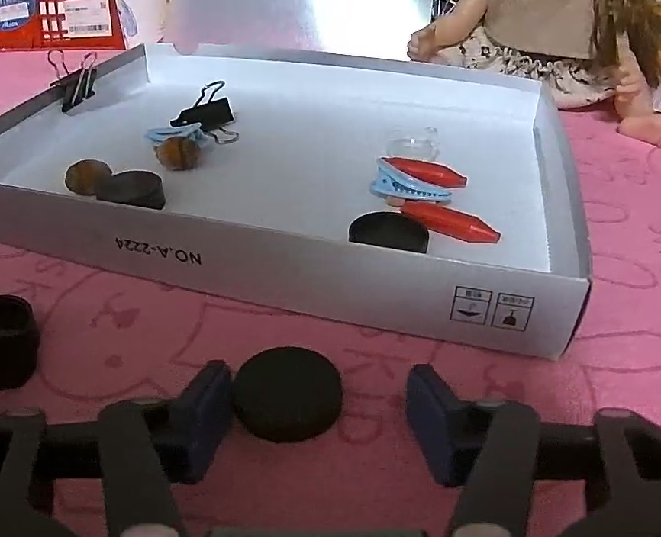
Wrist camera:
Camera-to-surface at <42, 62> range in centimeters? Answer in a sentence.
The estimated depth of the surface at <42, 62> from the camera is 49.5 centimetres.
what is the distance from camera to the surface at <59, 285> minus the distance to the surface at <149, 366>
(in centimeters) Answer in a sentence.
The depth of the surface at <59, 285> minus the depth of the surface at <149, 366> comes out to 3.1 centimetres.
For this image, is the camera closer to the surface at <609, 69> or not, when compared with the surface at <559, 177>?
no
